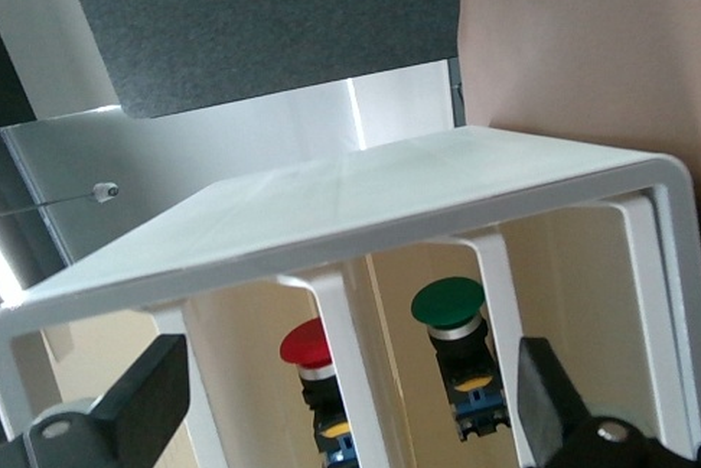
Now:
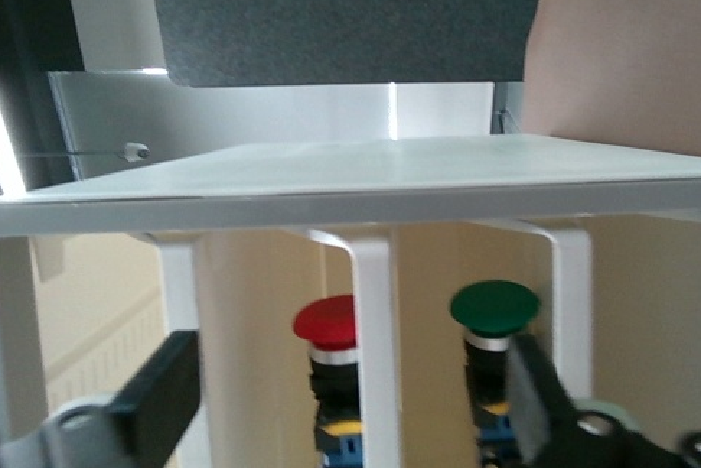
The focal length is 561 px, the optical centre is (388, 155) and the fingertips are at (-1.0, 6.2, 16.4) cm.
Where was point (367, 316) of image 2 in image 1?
[335, 337]
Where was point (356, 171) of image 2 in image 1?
[310, 213]
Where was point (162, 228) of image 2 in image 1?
[153, 300]
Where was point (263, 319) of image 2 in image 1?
[256, 352]
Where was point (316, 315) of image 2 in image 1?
[298, 341]
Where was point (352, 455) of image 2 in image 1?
[350, 450]
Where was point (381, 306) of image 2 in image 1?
[346, 328]
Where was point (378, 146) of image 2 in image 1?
[332, 169]
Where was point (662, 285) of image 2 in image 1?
[578, 259]
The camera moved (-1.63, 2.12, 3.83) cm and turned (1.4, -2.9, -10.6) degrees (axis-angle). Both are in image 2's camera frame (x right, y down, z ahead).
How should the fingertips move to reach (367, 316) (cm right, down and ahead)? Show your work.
In image 1: (335, 337)
Lens distortion: small
With the camera's turn undone = (335, 337) rotated by (-1.4, 2.9, 10.6) degrees = (329, 341)
Disparity in x = 329 - 367 = -38 px
Pixels from centre = 329 - 388 = -59 px
Depth = (focal length * move right - pixels from centre * move ahead) / disparity = (561 * (-1.63) - (-59) * 3.83) / (-38) = (-914.43 - (-225.97)) / (-38) = -688.46 / (-38) = 18.1 cm
Right of the camera = (x - centre x) * depth / focal length = (367 - 388) * 18.1 / 561 = -0.7 cm
Down from the camera = (y - centre y) * depth / focal length = (316 - 155) * 18.1 / 561 = 5.2 cm
Offset = (right, down, depth) - fingertips = (-0.7, 5.2, 18.1) - (-1.0, 6.2, 16.4) = (0.3, -1.0, 1.7) cm
Between the fingers? no
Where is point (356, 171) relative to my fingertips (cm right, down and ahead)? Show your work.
In image 1: (310, 213)
Lens distortion: small
With the camera's turn undone = (310, 213) rotated by (-1.4, 2.9, 10.6) degrees = (328, 214)
Disparity in y = 214 - 171 = 43 px
Pixels from centre = 214 - 155 = 59 px
Depth = (focal length * move down - pixels from centre * move ahead) / disparity = (561 * 2.12 - 59 * 3.83) / 43 = (1189.32 - 225.97) / 43 = 963.35 / 43 = 22.4 cm
Right of the camera = (x - centre x) * depth / focal length = (356 - 388) * 22.4 / 561 = -1.3 cm
Down from the camera = (y - centre y) * depth / focal length = (171 - 155) * 22.4 / 561 = 0.6 cm
Offset = (right, down, depth) - fingertips = (-1.3, 0.6, 22.4) - (-1.0, 6.2, 16.4) = (-0.3, -5.6, 6.0) cm
Between the fingers? no
